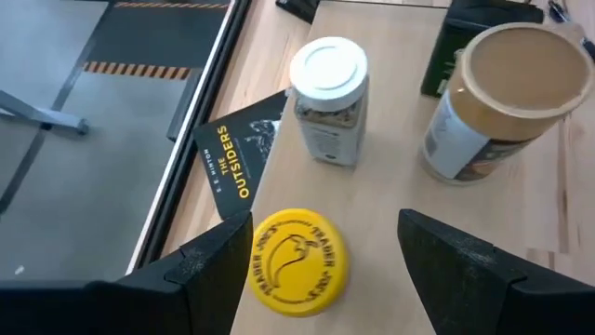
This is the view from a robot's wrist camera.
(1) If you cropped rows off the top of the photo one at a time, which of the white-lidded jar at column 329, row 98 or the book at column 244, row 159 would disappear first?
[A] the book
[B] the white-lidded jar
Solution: [B]
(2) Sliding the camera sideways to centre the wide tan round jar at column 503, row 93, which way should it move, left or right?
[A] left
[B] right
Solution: [B]
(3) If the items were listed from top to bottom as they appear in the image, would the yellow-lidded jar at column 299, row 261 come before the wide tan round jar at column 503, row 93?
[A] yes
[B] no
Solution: [B]
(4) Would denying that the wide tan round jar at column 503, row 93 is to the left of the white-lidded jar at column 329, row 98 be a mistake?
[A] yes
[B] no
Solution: [B]
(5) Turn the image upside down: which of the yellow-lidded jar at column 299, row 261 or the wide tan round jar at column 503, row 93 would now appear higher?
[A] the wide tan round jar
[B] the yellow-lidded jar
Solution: [B]
